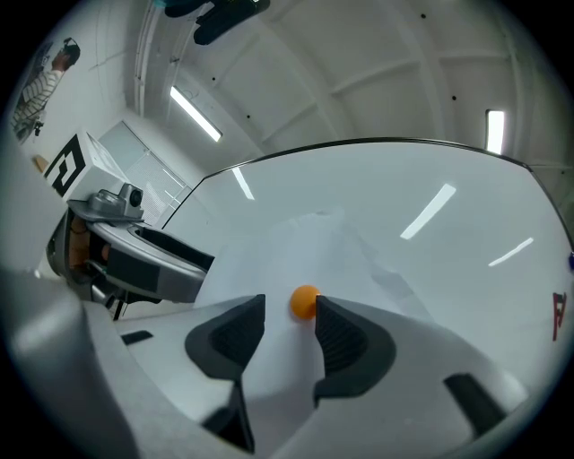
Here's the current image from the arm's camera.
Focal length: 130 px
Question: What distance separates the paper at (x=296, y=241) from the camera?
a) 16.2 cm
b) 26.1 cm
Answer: a) 16.2 cm

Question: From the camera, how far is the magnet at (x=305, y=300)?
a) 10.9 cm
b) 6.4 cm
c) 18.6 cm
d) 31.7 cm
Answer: a) 10.9 cm

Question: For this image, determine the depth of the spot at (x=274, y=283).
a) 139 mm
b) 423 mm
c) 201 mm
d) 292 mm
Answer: a) 139 mm

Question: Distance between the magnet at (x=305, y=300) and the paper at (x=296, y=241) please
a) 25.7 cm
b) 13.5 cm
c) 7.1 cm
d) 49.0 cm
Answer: c) 7.1 cm

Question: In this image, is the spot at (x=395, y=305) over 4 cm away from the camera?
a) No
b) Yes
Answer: b) Yes

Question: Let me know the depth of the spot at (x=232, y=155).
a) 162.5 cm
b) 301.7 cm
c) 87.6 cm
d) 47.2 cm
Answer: b) 301.7 cm

